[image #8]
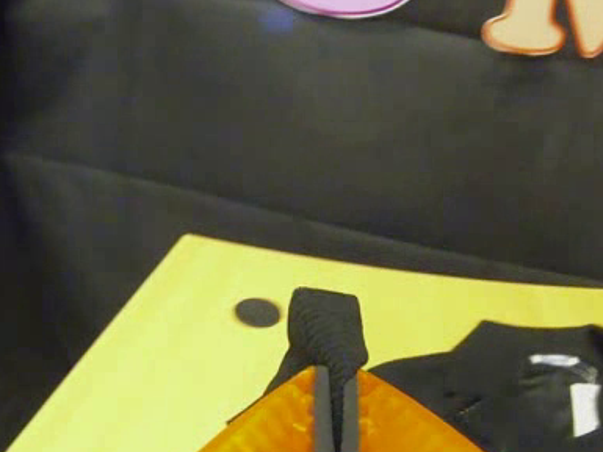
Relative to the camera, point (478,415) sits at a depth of 0.368 meters.
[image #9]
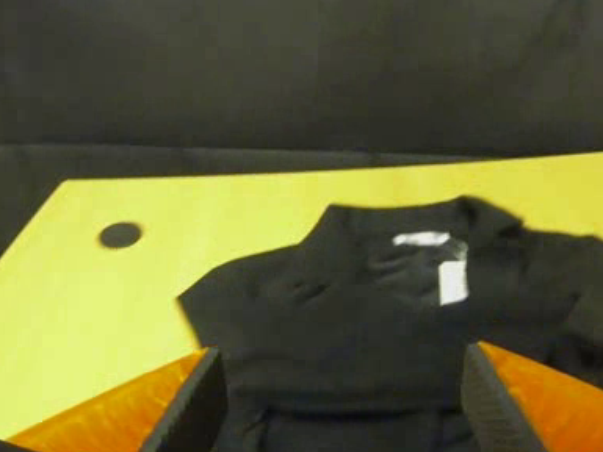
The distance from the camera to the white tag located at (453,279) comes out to 0.378 meters.
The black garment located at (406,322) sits 0.337 meters from the camera.
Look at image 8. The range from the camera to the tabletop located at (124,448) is 0.323 meters.
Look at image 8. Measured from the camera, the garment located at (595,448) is 0.311 meters away.
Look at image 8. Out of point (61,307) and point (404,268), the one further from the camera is point (61,307).
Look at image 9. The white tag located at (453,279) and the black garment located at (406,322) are 0.068 meters apart.
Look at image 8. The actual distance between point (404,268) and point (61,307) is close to 0.717 meters.
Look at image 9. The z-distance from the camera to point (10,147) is 0.763 meters.
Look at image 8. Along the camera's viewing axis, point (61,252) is 0.902 meters out.
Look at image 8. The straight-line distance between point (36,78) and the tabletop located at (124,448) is 0.708 meters.
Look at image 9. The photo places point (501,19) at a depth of 0.579 meters.
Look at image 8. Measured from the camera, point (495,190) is 0.668 meters away.
